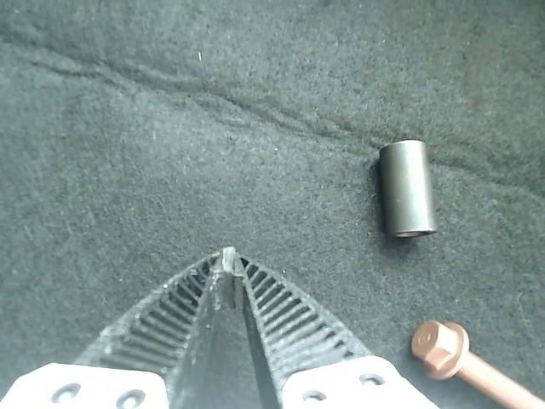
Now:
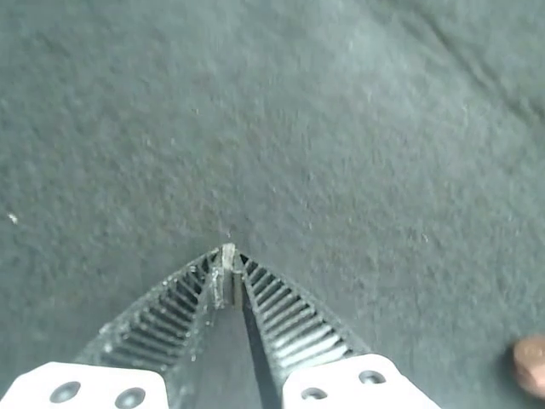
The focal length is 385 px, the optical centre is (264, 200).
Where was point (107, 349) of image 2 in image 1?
on the gripper
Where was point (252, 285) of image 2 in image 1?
on the gripper
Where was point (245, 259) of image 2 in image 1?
on the gripper
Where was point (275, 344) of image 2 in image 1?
moved
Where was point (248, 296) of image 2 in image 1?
on the gripper
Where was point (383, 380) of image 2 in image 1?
on the gripper
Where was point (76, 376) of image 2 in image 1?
on the gripper
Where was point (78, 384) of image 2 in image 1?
on the gripper
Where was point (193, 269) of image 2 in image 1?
on the gripper
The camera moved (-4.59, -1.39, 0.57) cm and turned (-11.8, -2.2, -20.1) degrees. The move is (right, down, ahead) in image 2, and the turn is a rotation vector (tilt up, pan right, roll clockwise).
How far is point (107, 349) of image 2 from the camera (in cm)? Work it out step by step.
Same point in image 1: it moves with the camera, so can't triangulate
Depth by eye ~ 8.1 cm
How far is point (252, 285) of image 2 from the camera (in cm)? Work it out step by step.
Same point in image 1: it moves with the camera, so can't triangulate
Depth by eye ~ 10.4 cm
